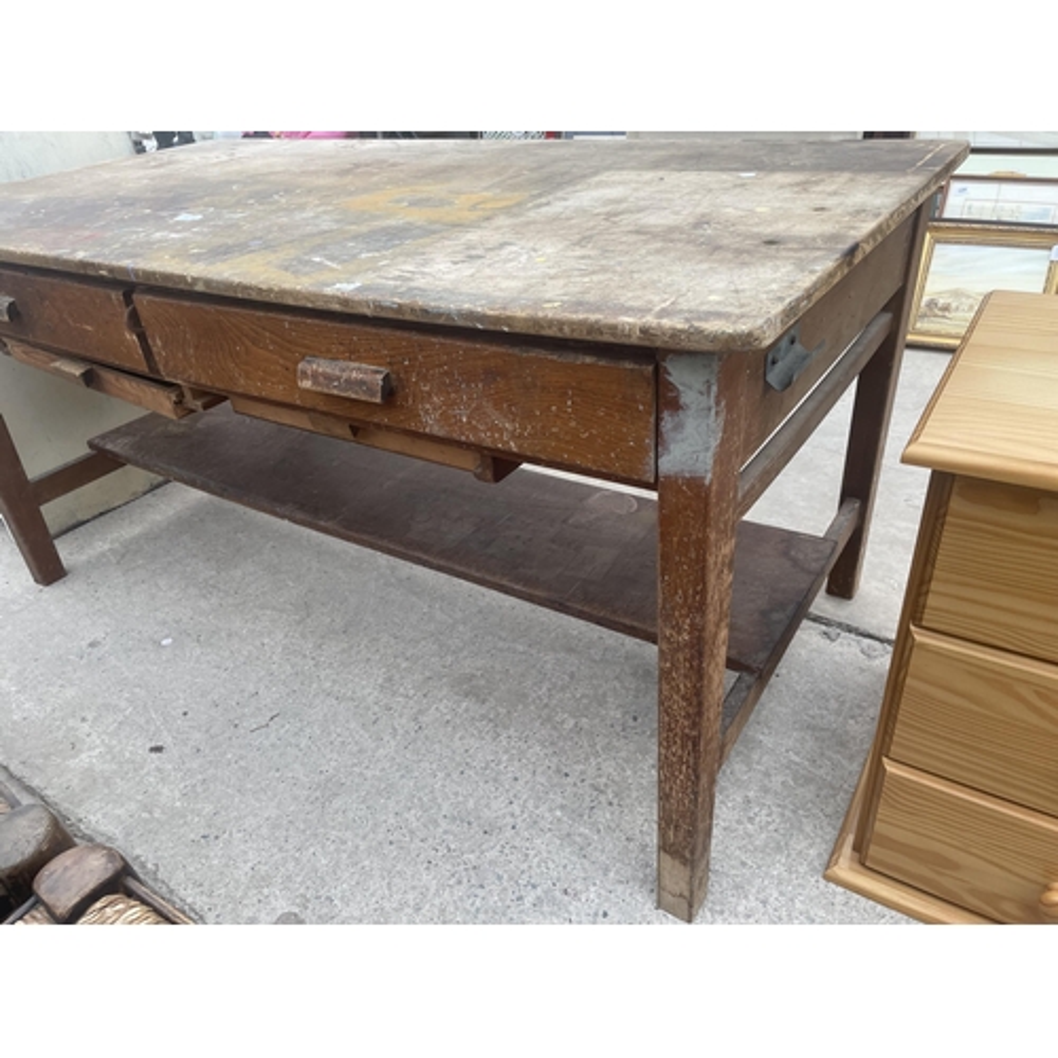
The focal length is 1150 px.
Of the lower shelf of table @ <489, 527> and the wooden drawer front @ <420, 384>, which is a longer way from the camera? the lower shelf of table
Please estimate how far the wooden drawer front @ <420, 384> lies from the lower shelf of table @ <489, 527>. Use m. 0.63m
